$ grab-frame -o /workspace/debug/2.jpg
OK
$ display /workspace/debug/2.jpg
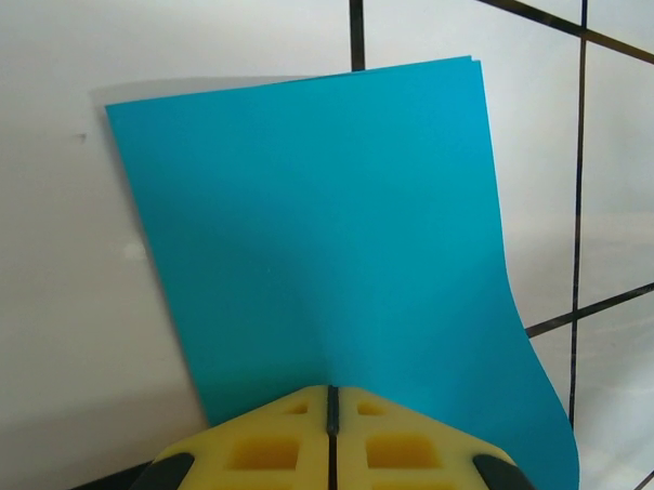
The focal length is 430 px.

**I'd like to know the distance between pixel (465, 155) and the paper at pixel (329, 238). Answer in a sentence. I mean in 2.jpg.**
That's roughly 5cm.

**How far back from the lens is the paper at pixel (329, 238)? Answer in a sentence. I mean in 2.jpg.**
Its depth is about 9cm.

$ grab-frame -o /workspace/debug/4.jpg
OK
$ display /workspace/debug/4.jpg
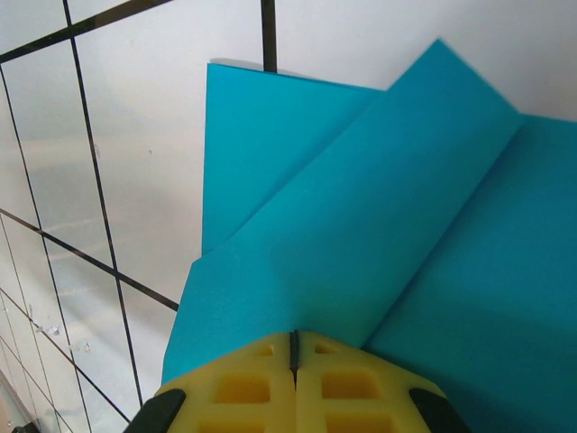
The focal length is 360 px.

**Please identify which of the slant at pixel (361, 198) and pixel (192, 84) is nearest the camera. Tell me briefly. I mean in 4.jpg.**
Going with the slant at pixel (361, 198).

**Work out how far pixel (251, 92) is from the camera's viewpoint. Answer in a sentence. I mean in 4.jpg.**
It's 8cm away.

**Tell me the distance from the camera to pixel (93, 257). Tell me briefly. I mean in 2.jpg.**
7cm.

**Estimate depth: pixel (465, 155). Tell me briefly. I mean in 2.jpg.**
Around 12cm.

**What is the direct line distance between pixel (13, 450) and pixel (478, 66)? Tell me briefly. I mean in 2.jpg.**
Best guess: 13cm.

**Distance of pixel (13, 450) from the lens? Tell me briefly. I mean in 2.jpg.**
Somewhere near 6cm.

